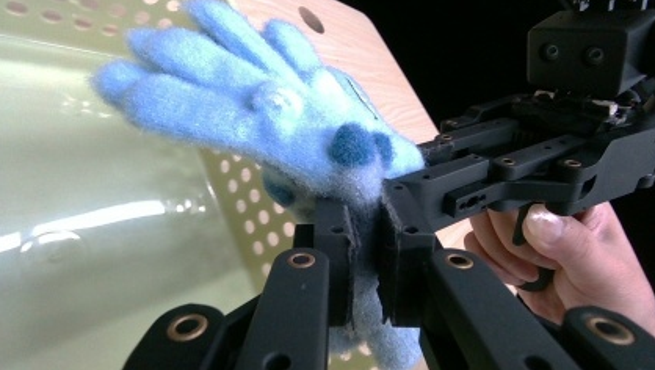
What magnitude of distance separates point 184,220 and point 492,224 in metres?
0.19

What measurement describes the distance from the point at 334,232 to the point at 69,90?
0.718 feet

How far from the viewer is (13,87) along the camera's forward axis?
0.613 ft

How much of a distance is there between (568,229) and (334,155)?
13.4 centimetres

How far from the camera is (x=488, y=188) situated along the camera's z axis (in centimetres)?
13.2

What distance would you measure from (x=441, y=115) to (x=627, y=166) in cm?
61.6

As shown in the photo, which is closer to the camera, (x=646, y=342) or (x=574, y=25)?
(x=646, y=342)

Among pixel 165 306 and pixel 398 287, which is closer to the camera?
pixel 398 287

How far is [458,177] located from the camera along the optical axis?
130mm

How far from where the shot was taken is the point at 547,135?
163 mm

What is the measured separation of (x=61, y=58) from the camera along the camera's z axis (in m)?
0.21

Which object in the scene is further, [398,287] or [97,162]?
[97,162]

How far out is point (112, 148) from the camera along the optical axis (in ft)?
0.68

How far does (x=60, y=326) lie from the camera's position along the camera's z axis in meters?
0.15

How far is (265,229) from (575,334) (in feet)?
0.61

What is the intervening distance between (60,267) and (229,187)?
100 millimetres

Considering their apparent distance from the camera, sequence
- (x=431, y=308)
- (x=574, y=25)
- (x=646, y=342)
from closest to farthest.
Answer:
(x=646, y=342), (x=431, y=308), (x=574, y=25)

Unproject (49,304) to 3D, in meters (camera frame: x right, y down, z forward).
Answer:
(-0.128, 0.055, 0.156)

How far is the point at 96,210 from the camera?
0.19m

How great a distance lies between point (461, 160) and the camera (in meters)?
0.14

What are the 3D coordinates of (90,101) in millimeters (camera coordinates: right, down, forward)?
(-149, -52, 212)

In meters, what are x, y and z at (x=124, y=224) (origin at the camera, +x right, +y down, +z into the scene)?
(-0.116, 0.023, 0.194)

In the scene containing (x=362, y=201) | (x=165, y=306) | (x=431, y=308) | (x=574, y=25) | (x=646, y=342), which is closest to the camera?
(x=646, y=342)
